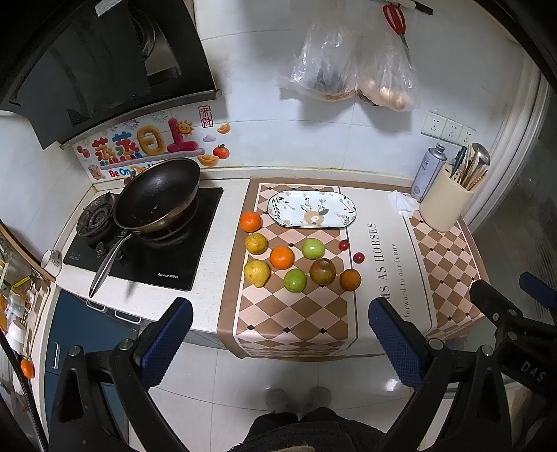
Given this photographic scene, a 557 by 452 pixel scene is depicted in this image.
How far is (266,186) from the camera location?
2.437 ft

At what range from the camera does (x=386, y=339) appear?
88 mm

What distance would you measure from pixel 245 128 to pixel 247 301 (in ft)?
1.717

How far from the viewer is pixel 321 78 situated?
38.1 cm

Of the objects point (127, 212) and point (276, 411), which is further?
point (276, 411)

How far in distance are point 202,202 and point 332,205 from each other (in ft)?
1.449

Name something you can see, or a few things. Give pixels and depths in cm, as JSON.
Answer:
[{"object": "checkered mat", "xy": [288, 313], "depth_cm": 47.5}, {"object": "oval plate", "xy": [312, 214], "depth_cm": 64.9}, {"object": "stove", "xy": [173, 257], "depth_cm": 56.6}]

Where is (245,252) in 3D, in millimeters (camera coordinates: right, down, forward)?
(-94, 45, 578)

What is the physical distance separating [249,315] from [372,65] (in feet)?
2.272

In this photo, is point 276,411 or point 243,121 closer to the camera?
point 243,121

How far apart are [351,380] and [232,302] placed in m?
0.954

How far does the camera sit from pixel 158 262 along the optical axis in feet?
1.818

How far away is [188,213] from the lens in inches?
22.81

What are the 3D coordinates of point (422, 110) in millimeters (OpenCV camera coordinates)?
(463, -407, 484)

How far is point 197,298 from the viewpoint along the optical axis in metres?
0.497

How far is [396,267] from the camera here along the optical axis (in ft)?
1.750

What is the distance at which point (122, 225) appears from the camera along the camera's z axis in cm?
47.1

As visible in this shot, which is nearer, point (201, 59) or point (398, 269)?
point (201, 59)
